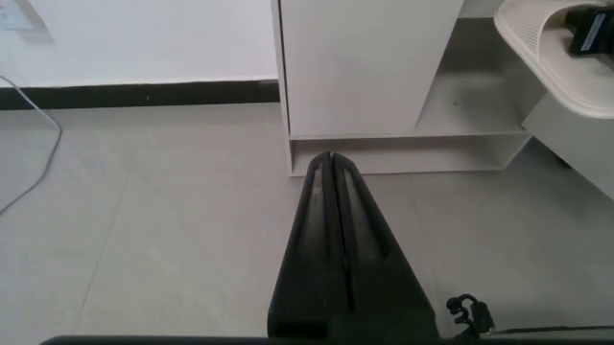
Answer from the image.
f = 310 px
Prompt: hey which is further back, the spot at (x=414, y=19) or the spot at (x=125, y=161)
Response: the spot at (x=125, y=161)

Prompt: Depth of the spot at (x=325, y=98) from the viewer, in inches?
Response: 21.0 inches

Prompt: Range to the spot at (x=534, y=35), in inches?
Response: 13.3 inches

